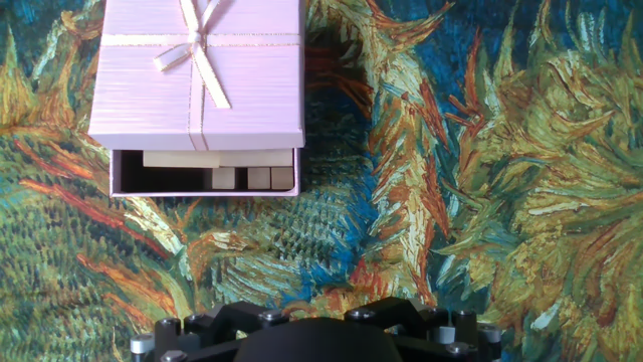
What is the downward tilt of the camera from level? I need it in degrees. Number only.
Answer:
89
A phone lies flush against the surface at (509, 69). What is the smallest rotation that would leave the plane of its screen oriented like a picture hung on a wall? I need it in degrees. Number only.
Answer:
90
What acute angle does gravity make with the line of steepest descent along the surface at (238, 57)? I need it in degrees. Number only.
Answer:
79
